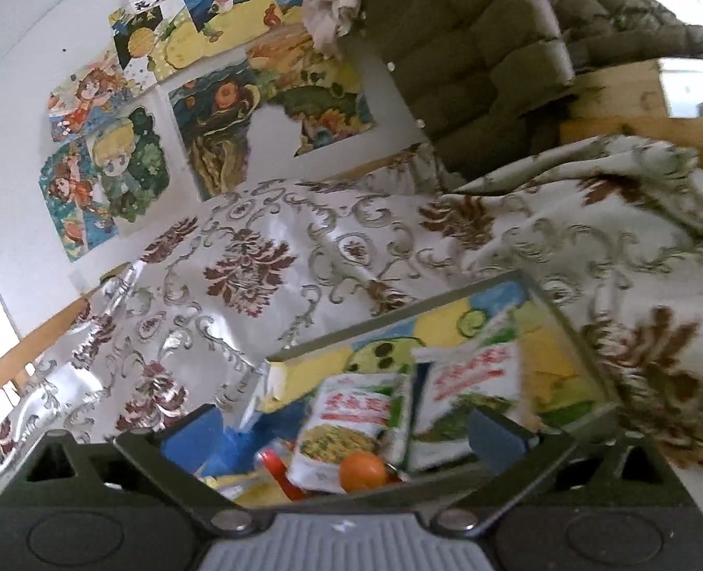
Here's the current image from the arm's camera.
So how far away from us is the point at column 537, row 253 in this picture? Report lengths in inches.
~16.7 in
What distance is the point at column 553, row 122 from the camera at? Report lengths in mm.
~509 mm
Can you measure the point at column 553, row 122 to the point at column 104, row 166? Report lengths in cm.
~120.4 cm
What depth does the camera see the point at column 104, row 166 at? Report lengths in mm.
~999 mm
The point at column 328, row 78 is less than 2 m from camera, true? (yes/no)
yes
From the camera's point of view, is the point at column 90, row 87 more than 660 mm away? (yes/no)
yes
